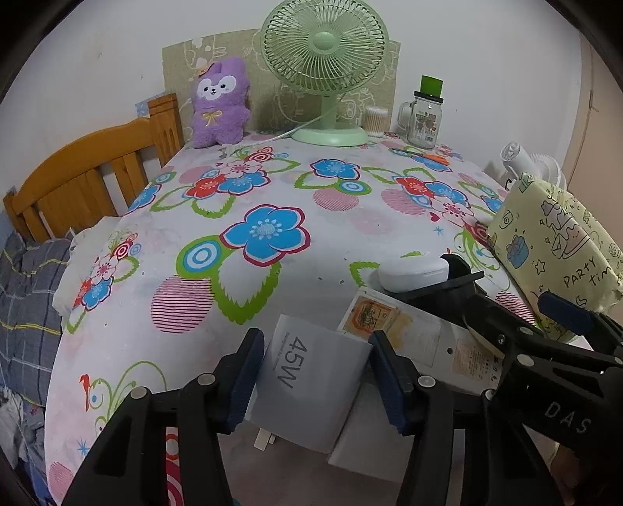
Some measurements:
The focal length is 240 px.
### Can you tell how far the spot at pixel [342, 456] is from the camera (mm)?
around 83 mm

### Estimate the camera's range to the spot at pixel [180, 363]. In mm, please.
around 131 mm

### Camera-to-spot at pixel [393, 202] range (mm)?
around 274 mm

